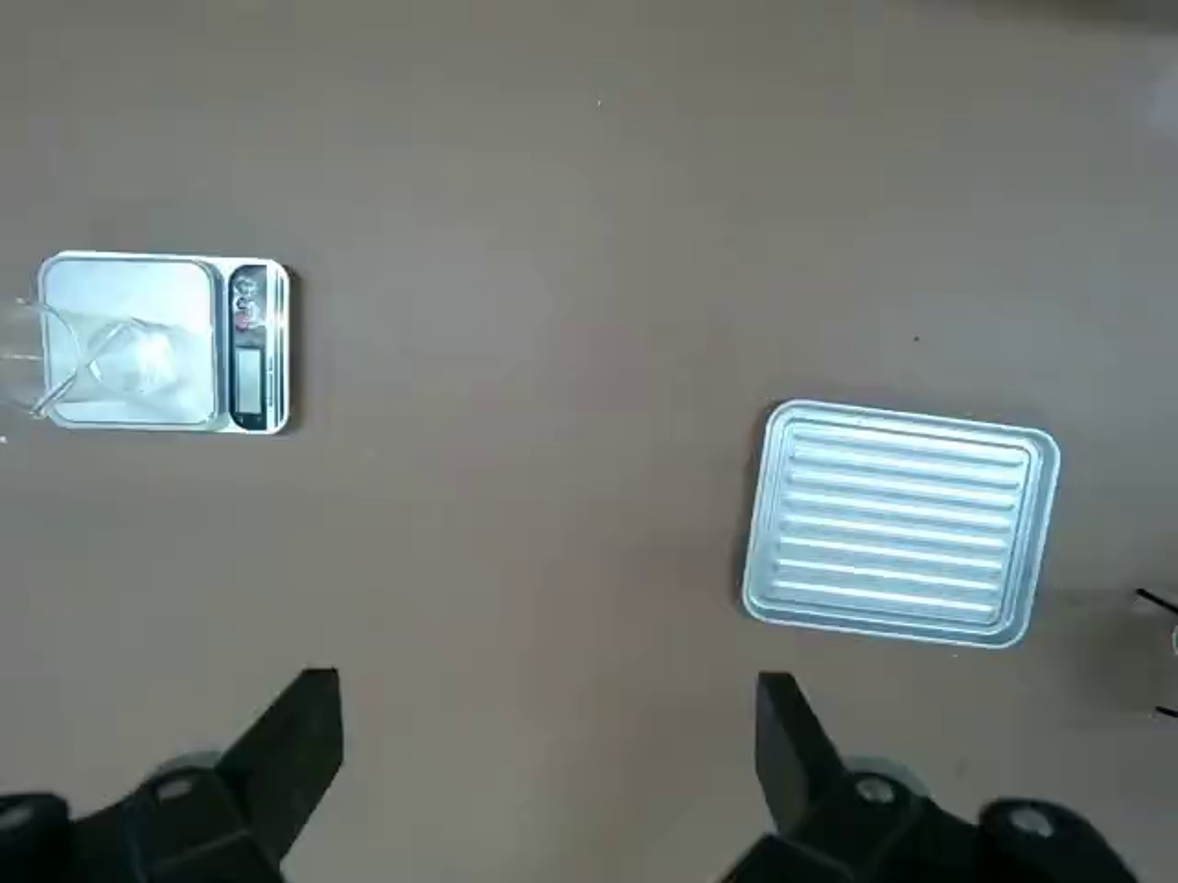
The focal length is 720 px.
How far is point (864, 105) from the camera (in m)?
0.595
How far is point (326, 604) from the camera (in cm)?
65.0
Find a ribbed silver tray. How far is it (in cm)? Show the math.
Pixel: (902, 523)
Edge pixels: (755, 507), (1045, 543)
Size in pixels = √((1045 - 755)² + (543 - 507)²) = 292 px
Physical size ≈ 25.8 cm
Distance from the camera = focal length × physical size / size in pixels = 720 × 25.8 / 292 = 63.6 cm
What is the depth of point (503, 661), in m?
0.653
